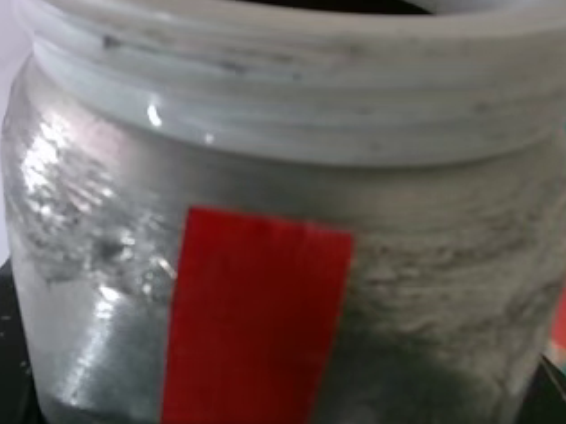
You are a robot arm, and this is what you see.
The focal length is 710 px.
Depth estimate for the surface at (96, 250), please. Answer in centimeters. ~5.4 centimeters
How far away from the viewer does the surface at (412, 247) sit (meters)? ~0.056 meters
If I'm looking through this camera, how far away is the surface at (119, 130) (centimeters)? ~5.3 centimeters
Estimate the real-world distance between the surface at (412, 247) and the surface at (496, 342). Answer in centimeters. ~1.1 centimeters
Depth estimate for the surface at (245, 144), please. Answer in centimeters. ~5.2 centimeters
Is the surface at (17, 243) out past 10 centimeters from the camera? no
